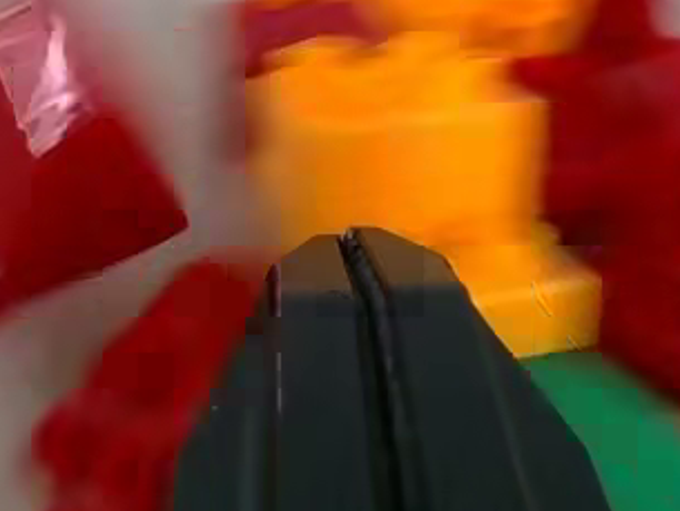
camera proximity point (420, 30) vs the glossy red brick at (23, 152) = glossy red brick at (23, 152)
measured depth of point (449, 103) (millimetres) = 124
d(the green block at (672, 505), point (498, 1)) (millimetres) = 90
